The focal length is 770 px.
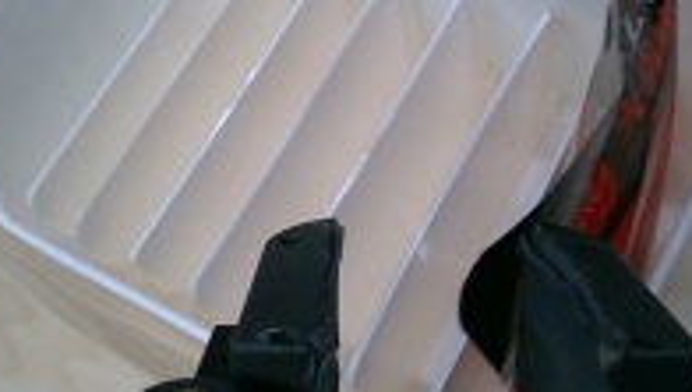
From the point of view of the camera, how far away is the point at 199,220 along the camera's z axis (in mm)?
242

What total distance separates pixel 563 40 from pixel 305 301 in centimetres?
17.8

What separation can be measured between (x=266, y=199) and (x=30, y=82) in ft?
0.343

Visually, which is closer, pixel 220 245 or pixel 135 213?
pixel 220 245

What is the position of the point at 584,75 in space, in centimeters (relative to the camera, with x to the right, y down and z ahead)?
(7.4, -3.7, 23.8)

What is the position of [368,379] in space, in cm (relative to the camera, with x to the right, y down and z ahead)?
(0.6, 4.9, 20.3)

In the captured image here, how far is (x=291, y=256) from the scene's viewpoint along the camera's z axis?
9.5 cm

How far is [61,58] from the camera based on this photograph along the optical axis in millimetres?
279

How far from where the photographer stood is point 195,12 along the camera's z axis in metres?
0.283

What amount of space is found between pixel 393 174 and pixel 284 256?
0.141 metres

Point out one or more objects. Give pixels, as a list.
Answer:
- packet (640, 30)

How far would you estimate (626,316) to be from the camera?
7.7 centimetres

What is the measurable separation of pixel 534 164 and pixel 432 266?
5.9cm

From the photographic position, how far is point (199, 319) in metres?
0.229

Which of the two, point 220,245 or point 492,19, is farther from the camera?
point 492,19

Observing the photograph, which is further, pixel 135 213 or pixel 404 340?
pixel 135 213

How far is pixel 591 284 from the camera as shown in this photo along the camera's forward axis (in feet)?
0.276

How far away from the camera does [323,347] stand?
0.076 metres
